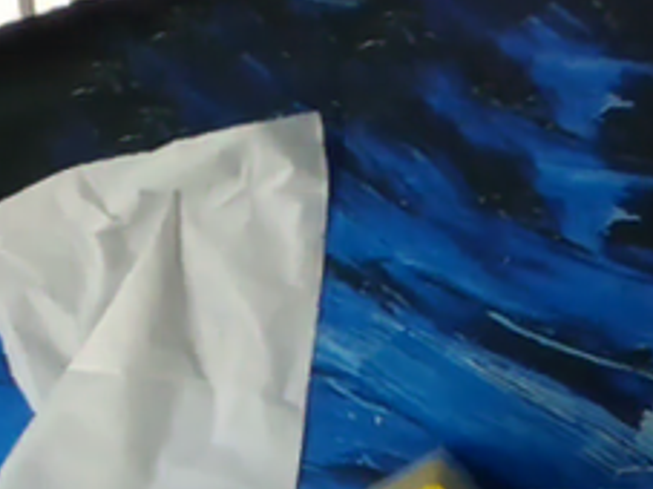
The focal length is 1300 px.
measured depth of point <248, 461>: 40cm
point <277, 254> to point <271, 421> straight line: 5cm
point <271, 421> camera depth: 40cm
